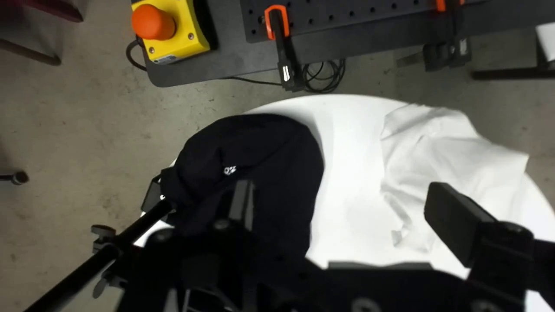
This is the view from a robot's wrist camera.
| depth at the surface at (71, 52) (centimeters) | 154.9 |
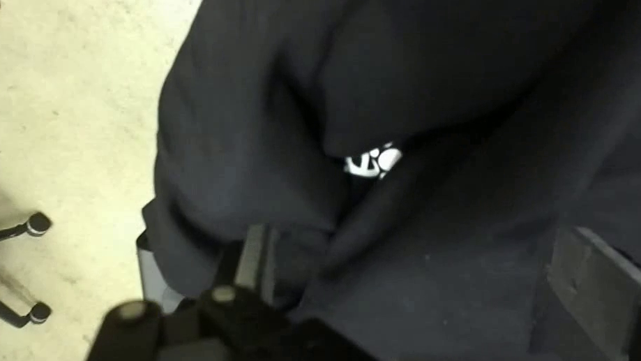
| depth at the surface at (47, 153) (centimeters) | 153.3 |
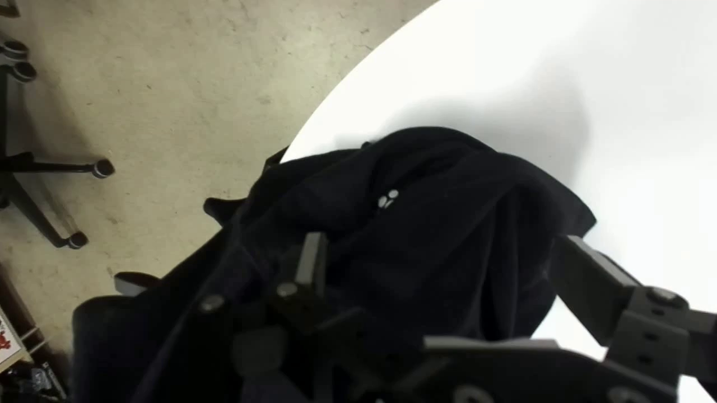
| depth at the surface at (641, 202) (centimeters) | 29.8 |
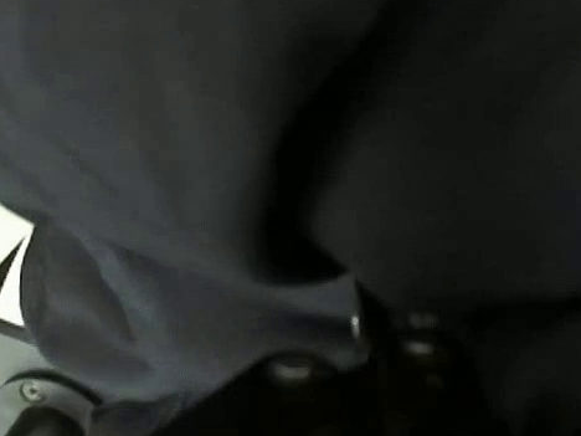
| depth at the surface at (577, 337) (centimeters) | 12.4 |
